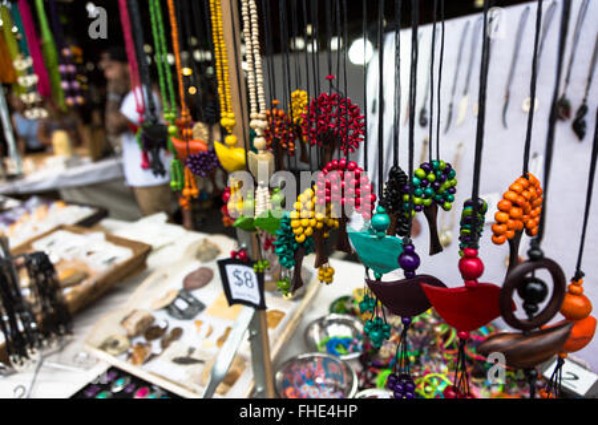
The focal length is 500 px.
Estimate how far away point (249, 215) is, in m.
1.15
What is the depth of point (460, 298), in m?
0.89
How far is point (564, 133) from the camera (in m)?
1.45
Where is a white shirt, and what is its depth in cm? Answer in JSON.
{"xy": [134, 150], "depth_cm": 298.8}
